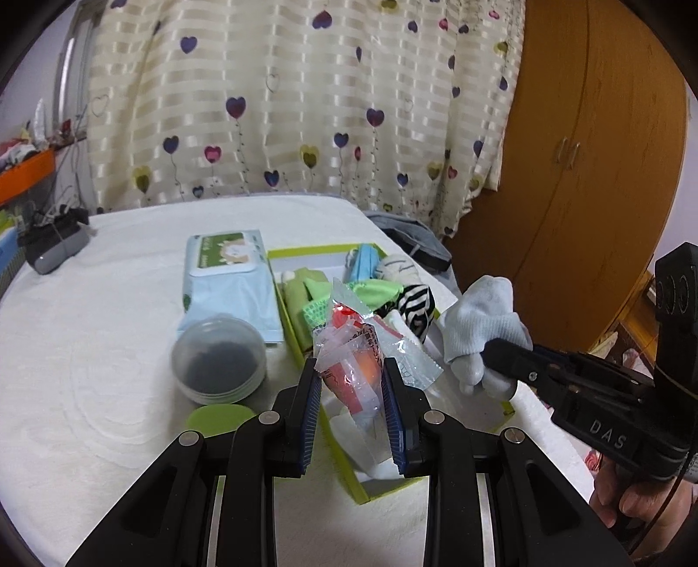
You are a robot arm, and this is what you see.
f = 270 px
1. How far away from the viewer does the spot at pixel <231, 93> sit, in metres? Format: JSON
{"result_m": 0.494}
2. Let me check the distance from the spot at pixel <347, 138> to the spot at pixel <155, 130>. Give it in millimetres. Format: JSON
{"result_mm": 515}
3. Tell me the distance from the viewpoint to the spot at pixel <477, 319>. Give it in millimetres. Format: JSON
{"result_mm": 153}
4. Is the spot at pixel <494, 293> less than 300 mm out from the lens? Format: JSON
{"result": true}
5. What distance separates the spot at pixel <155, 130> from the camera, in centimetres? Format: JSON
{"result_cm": 42.3}
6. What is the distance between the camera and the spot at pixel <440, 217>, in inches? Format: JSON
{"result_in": 39.3}
